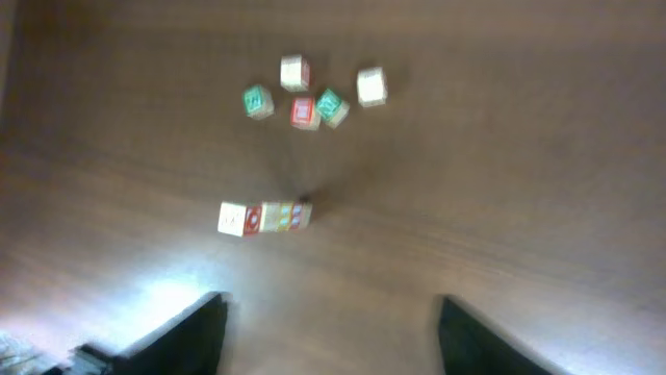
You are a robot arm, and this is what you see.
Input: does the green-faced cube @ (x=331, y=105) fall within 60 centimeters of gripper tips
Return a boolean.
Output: true
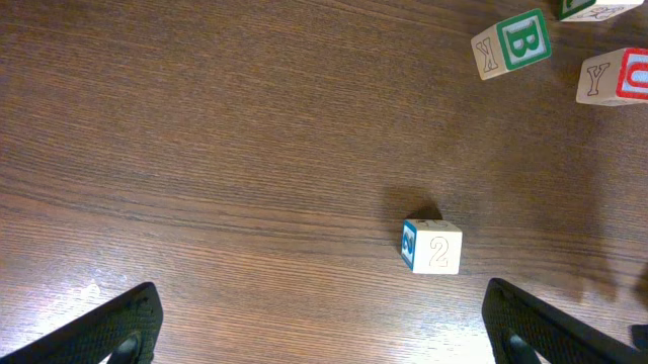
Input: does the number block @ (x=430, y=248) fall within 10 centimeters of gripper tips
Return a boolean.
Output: false
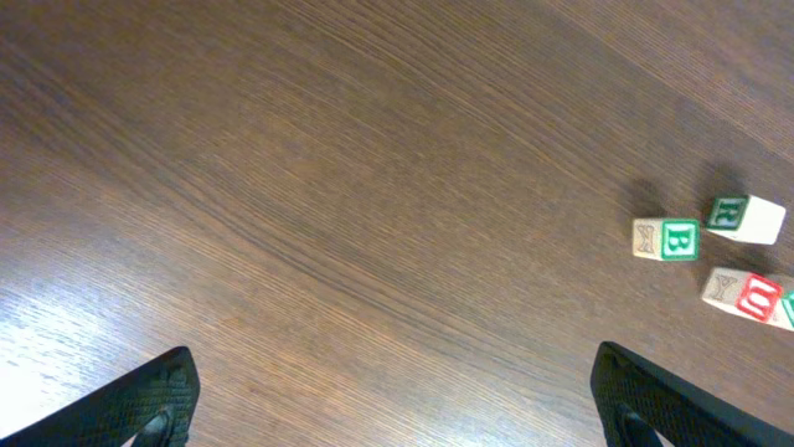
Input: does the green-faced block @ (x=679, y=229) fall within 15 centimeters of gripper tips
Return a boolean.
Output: false
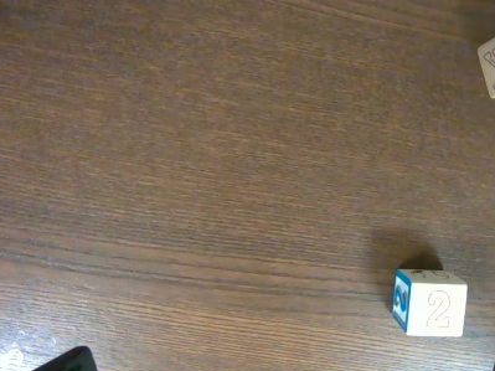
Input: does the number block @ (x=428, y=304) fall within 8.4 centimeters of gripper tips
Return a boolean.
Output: false
